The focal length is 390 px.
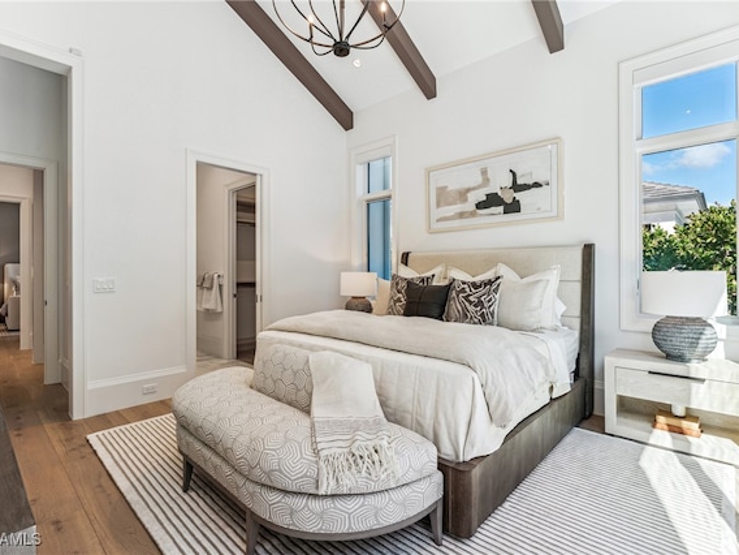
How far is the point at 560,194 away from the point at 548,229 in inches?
11.9

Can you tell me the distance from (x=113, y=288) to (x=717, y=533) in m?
4.00

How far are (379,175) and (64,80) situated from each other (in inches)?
130

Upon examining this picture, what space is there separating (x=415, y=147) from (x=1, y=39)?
3470 mm

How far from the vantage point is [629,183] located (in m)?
2.95

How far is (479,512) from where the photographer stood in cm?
167

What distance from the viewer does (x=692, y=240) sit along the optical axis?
2776mm

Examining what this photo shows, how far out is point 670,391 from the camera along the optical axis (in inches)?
95.4

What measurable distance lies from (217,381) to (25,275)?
5294mm

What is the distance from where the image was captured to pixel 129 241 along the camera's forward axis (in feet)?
10.7

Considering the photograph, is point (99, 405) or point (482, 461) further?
point (99, 405)

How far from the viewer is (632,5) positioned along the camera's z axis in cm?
294

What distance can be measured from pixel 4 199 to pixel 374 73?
17.6ft

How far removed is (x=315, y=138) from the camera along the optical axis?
4.77 metres

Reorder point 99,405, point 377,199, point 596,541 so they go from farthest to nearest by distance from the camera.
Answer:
1. point 377,199
2. point 99,405
3. point 596,541

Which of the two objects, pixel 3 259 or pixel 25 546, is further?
pixel 3 259

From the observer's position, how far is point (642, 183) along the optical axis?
2.96 meters

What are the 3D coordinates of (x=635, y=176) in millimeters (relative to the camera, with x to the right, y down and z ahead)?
(2000, -759, 2949)

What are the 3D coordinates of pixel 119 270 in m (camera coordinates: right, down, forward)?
(-2.07, -0.06, 3.22)

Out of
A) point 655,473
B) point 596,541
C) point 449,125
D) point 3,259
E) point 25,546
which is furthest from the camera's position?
point 3,259

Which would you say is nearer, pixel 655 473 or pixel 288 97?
pixel 655 473

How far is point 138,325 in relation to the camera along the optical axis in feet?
11.0

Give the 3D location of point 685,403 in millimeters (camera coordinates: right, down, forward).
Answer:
(1908, 759, 2375)
